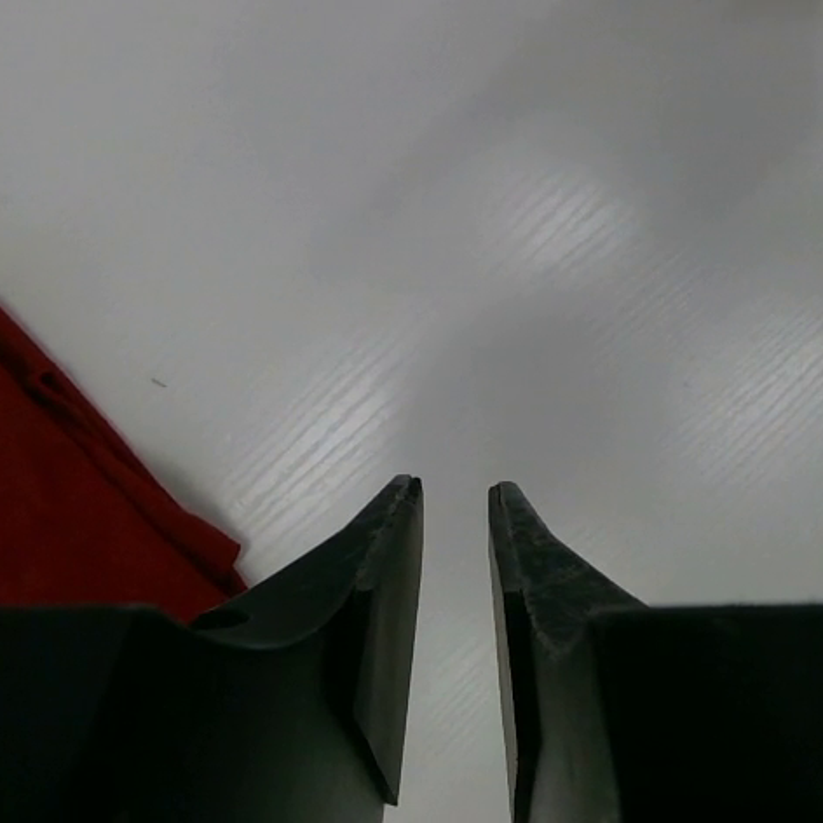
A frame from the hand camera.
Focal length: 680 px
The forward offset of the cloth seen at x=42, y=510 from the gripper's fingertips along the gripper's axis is 4.6 centimeters.
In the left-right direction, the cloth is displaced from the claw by 15.3 centimeters left.
